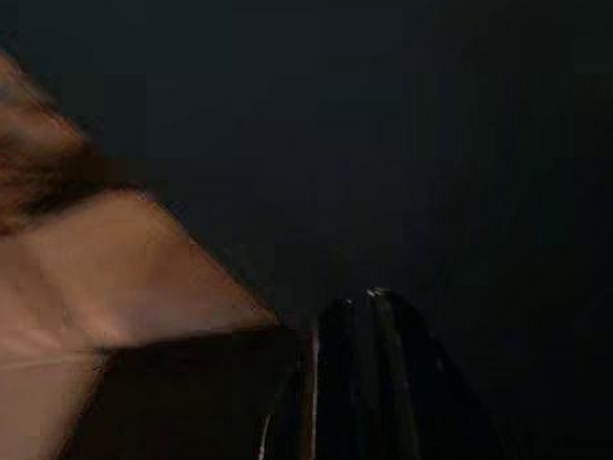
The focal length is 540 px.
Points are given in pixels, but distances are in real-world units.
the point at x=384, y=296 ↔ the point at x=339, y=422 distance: 3.1 cm
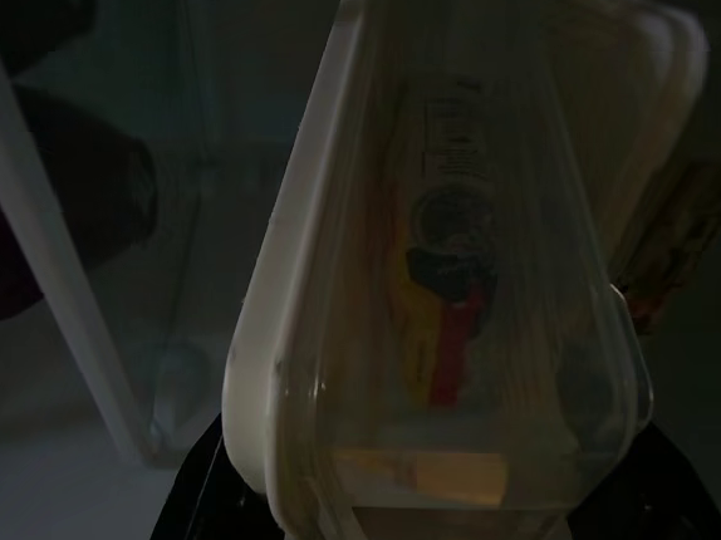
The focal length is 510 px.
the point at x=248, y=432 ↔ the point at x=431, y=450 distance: 2.5 cm
